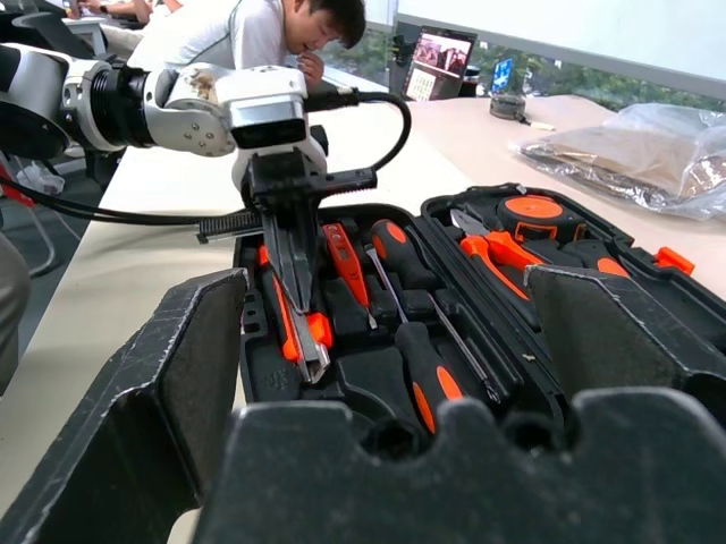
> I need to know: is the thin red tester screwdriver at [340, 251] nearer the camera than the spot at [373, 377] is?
No.
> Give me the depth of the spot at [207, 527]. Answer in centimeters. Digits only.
4.0
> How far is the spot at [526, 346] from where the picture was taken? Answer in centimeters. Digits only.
24.2
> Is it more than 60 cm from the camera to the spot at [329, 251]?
No.
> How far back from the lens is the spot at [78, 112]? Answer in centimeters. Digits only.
31.3
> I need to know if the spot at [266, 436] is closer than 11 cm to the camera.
Yes.
